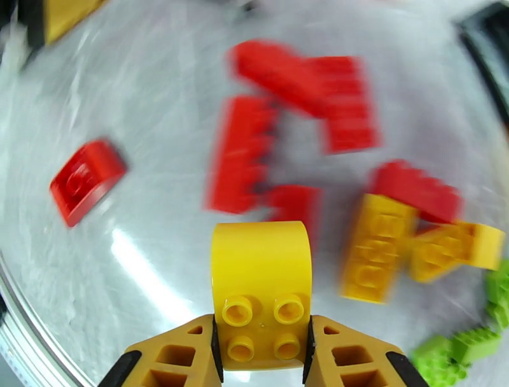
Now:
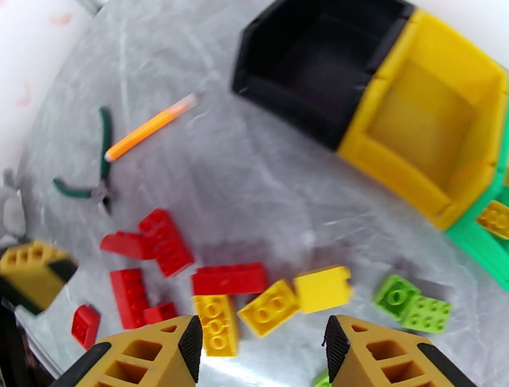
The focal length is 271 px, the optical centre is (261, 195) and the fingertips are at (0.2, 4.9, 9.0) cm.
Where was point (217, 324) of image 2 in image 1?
[379, 249]
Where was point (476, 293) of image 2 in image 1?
out of view
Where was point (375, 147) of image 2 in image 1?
out of view
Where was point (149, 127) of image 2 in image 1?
out of view
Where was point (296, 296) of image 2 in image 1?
[472, 244]
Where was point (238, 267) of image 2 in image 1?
[442, 182]
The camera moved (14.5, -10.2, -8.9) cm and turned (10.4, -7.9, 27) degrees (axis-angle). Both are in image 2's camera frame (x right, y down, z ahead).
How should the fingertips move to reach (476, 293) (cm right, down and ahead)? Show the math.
Same point in image 1: out of view, so can't triangulate
Estimated depth ≈ 19.5 cm
Right of the camera ≈ 22.8 cm
Down from the camera ≈ 10.5 cm
From the fingertips = (right, down, depth) - fingertips = (22.8, 10.5, 19.5) - (0.2, 4.9, 9.0) = (22.6, 5.6, 10.5) cm
Would closing now pinch that exact spot? no
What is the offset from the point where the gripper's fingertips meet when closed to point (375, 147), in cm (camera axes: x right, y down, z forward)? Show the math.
Same point in image 1: out of view, so can't triangulate
Estimated depth ≈ 19.7 cm
Right of the camera ≈ 9.0 cm
Down from the camera ≈ -3.8 cm
From the fingertips = (right, down, depth) - fingertips = (9.0, -3.8, 19.7) - (0.2, 4.9, 9.0) = (8.8, -8.7, 10.7) cm
Would closing now pinch that exact spot? no
